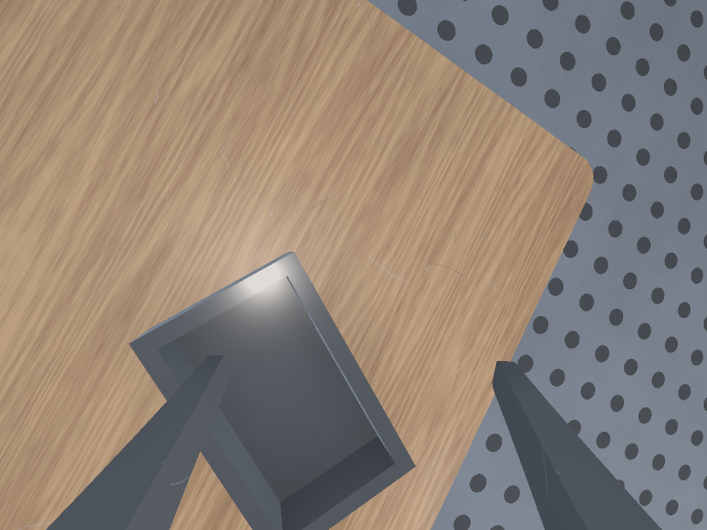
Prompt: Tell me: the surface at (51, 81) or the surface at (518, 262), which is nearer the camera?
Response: The surface at (51, 81).

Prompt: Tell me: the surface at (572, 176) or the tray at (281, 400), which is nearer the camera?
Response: The tray at (281, 400).

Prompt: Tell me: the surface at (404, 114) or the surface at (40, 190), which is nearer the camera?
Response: The surface at (40, 190).

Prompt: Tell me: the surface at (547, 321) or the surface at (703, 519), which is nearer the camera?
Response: The surface at (547, 321).

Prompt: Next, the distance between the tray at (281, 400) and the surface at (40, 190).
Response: 14.1 cm.

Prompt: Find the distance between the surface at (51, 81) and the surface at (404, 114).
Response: 16.0 cm.

